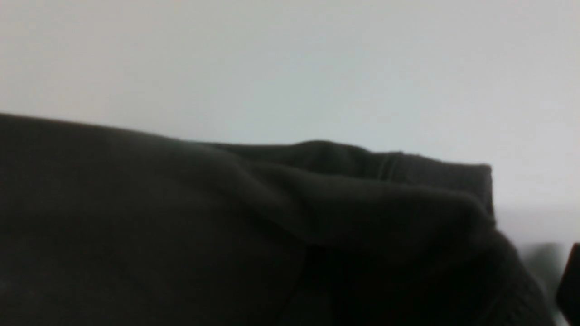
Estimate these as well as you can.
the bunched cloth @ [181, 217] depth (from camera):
12.6 cm.
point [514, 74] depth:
11.4 cm.
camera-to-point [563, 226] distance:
11.0 cm.
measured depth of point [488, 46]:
11.5 cm.
